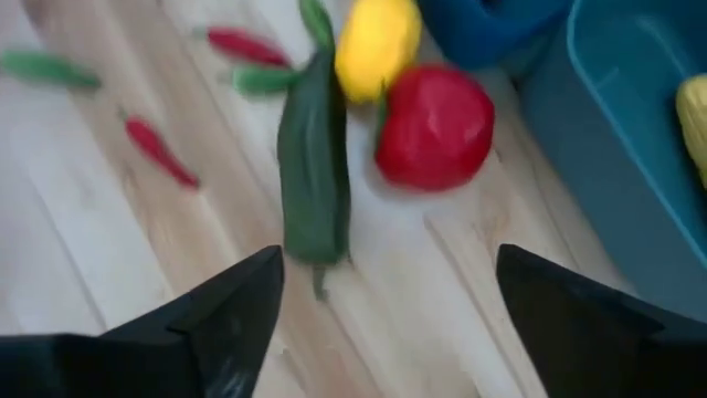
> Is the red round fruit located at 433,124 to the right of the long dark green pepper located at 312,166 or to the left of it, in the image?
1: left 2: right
2: right
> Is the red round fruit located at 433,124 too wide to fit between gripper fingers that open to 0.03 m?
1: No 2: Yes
2: Yes
